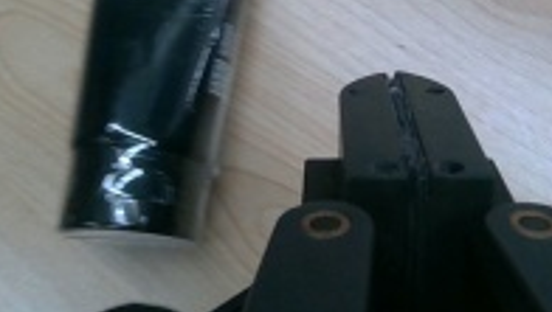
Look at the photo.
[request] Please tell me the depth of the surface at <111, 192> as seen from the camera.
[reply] 0.166 metres
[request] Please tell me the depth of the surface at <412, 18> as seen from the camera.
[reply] 0.189 metres
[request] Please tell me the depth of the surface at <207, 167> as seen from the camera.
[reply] 0.178 metres
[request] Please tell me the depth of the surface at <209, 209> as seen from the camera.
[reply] 0.196 metres
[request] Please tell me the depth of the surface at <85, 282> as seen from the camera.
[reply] 0.202 metres
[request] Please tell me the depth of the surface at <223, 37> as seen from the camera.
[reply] 0.181 metres
